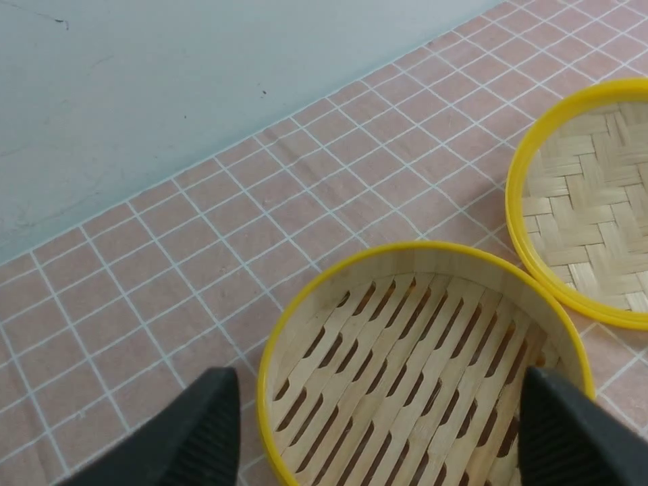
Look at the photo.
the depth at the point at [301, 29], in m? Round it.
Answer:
Its depth is about 0.63 m.
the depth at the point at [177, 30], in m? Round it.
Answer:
Its depth is about 0.55 m.
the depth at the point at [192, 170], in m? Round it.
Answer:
Its depth is about 0.65 m.
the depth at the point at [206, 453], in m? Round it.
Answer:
Its depth is about 0.10 m.
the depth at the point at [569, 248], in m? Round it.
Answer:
Its depth is about 0.52 m.
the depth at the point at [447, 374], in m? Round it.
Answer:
Its depth is about 0.45 m.
